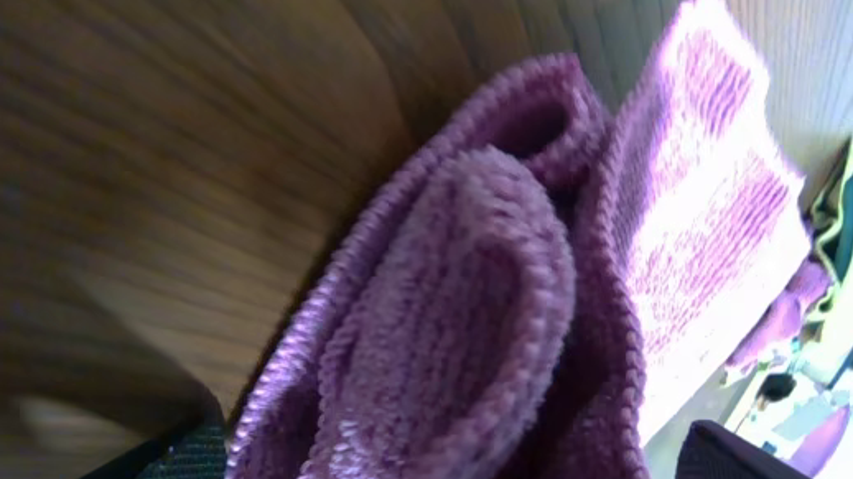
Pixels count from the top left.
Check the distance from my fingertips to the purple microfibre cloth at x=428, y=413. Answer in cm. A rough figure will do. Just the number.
2

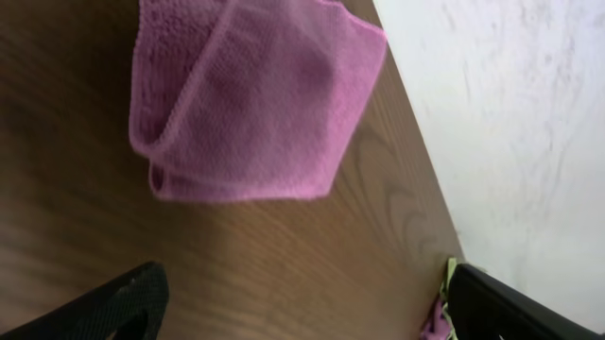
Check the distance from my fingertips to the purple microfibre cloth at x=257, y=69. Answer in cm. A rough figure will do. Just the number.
9

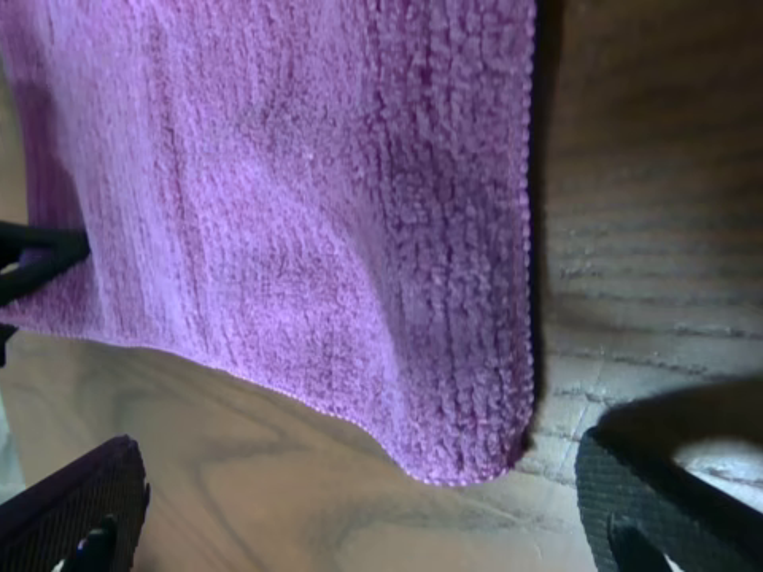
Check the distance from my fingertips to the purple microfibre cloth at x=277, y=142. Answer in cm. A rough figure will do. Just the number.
8

